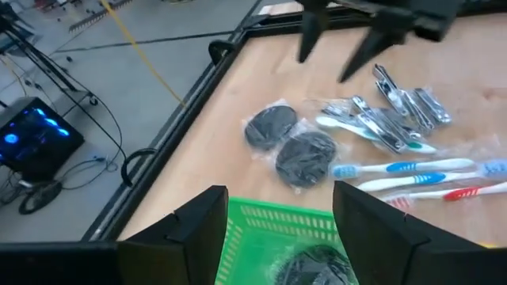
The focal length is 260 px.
**Where is the bagged dark disc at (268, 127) located with respect to the camera? Answer as x, y, z in m, with axes x forward, y right, z up.**
(0.420, 0.020, 0.028)

